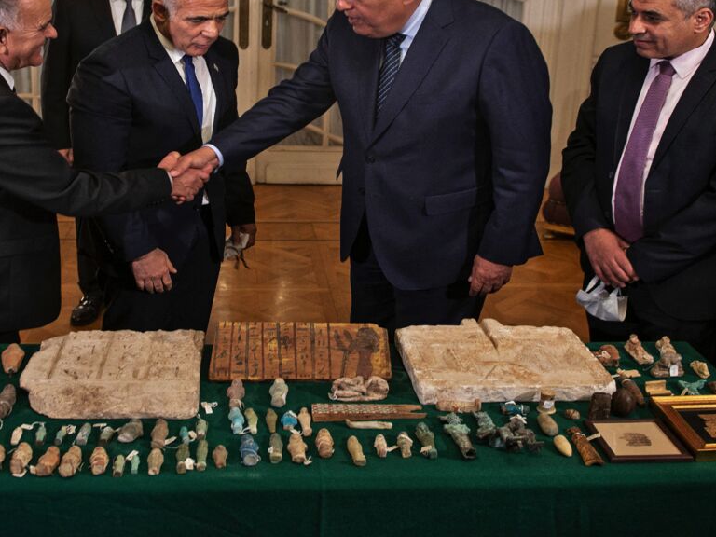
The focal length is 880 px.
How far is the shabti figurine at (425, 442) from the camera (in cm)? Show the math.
Edges: (421, 421), (430, 459)
Actual span ≈ 8.0 cm
Apparent span = √((430 - 421)² + (459 - 421)²) = 39 px
Distance = focal length × actual span / apparent span = 880 × 8.0 / 39 = 180.5 cm
